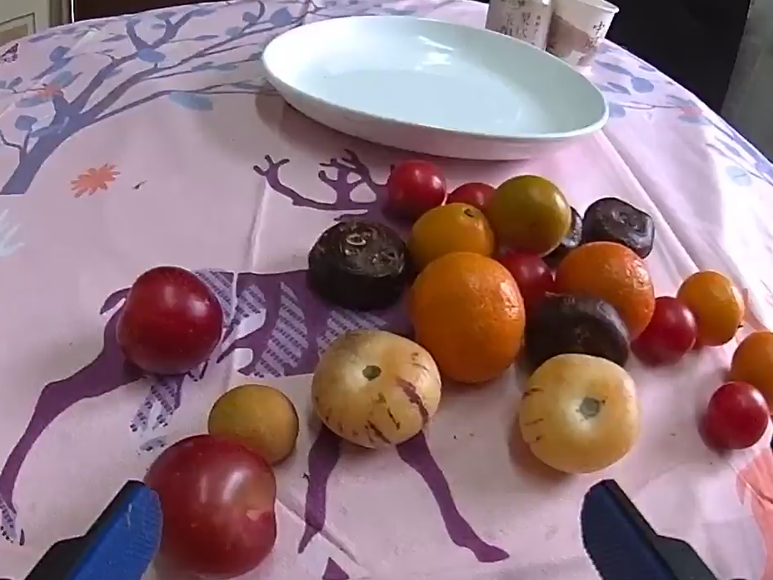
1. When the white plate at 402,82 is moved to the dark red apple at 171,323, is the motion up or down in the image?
Down
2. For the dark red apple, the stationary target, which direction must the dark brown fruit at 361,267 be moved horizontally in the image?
Left
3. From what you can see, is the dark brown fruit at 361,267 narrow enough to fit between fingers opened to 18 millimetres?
Nope
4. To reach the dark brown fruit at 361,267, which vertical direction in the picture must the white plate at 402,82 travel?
Down
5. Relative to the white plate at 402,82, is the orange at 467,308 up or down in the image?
Down
